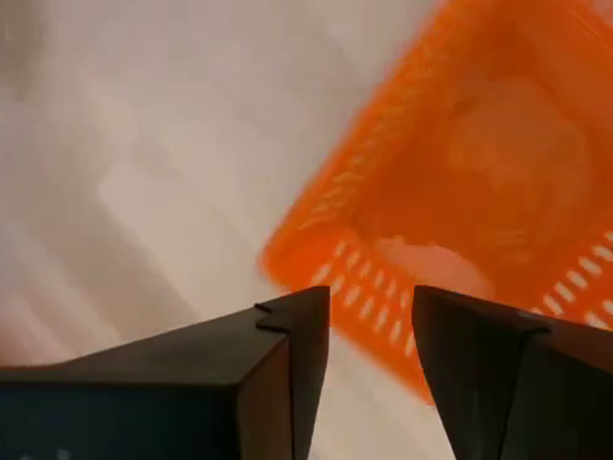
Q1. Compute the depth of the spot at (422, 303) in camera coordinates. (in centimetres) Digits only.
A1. 9.7

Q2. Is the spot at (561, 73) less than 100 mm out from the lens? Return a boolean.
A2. False

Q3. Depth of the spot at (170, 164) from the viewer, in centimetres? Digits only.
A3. 18.5

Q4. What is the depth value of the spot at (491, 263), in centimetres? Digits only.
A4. 15.7

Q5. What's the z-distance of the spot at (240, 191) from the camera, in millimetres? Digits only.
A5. 179

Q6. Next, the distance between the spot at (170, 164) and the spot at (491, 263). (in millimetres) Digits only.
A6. 140

